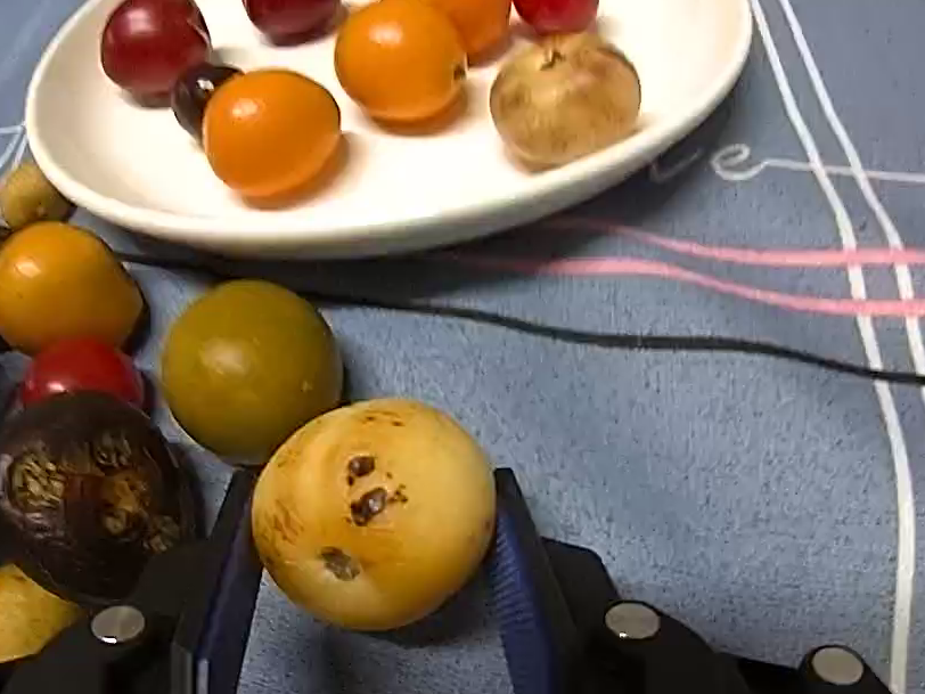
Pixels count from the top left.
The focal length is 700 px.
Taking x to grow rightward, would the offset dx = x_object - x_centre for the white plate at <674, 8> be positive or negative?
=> positive
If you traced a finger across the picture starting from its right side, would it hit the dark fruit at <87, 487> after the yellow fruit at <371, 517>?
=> yes
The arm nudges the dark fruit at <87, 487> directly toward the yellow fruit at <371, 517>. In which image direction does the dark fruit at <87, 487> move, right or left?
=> right
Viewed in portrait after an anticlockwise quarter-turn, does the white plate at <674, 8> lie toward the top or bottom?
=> top
